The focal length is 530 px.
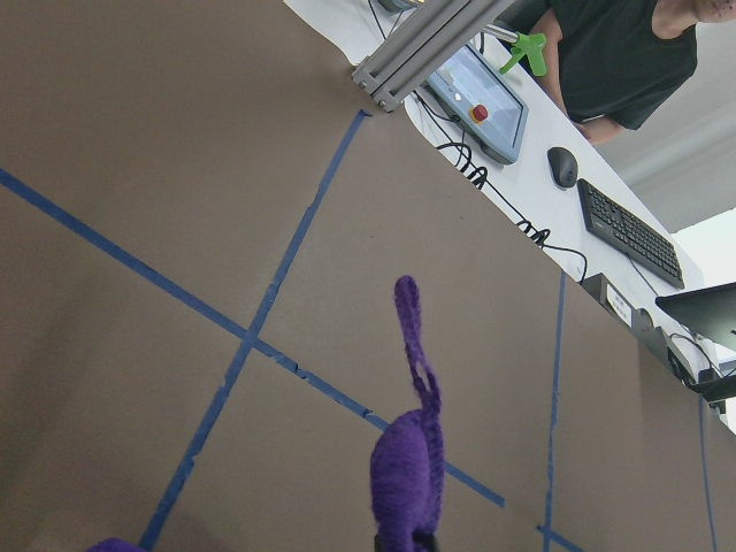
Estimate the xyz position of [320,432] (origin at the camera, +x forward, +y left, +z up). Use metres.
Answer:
(0.451, 0.041, -0.130)

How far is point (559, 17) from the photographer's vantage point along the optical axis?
61.72 inches

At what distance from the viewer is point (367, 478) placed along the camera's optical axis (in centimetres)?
46.4

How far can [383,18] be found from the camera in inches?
38.48

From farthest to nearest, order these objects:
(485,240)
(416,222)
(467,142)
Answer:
(467,142) > (485,240) > (416,222)

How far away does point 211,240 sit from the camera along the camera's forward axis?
1.485 ft

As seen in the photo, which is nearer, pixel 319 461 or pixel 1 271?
pixel 1 271

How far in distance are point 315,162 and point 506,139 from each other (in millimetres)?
596

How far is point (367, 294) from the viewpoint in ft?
1.79

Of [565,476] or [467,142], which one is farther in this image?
[467,142]

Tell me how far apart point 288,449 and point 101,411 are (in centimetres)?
14.3

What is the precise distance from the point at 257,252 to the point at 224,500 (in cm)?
20.7

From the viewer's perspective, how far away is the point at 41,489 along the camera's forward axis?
1.037 ft

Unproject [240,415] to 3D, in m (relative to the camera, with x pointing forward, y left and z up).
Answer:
(0.412, 0.098, -0.105)

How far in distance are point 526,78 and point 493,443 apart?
1003mm

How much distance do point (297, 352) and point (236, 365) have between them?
0.06m

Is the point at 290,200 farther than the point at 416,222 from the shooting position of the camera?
No

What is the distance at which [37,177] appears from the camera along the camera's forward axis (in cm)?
38.2

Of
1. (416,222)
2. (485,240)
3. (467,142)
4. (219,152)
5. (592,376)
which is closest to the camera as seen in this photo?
(219,152)

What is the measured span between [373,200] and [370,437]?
0.864ft

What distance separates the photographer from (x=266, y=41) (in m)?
0.59

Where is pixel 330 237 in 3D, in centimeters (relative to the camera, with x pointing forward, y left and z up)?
(54.3, 3.9, 4.2)

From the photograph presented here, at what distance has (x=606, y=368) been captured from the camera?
2.651 feet
